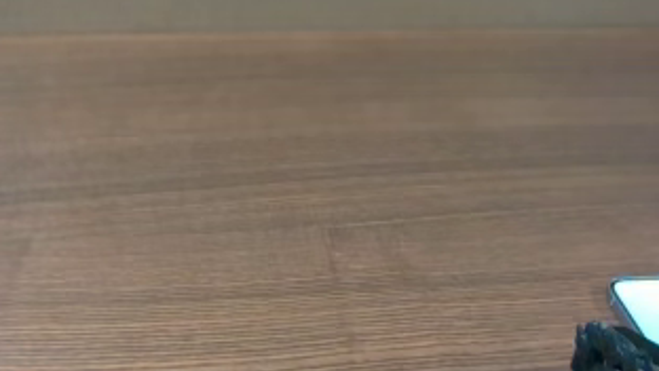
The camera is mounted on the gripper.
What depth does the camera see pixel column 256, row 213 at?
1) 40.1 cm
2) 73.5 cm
1
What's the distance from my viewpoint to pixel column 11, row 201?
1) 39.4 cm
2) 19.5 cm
1
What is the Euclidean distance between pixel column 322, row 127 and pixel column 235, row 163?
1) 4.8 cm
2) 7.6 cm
2
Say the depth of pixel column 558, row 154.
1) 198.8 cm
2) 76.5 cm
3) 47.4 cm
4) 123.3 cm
3
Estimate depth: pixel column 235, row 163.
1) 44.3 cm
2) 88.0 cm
1
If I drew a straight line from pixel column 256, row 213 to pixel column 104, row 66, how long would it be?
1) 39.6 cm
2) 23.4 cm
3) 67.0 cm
2
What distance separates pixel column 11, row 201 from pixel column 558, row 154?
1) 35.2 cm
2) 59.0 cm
1
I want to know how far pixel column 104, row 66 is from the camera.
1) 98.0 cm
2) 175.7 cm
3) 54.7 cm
3
